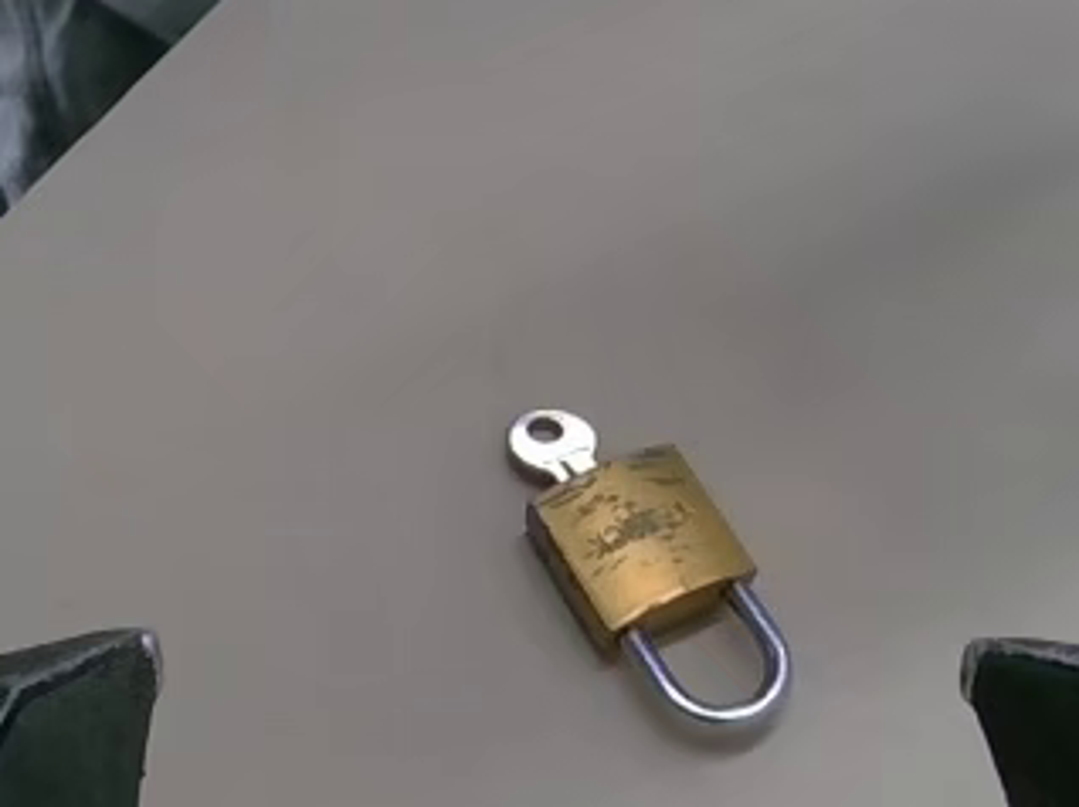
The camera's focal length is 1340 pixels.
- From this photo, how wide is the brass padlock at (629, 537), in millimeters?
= 23
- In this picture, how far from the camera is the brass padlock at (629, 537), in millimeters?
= 173
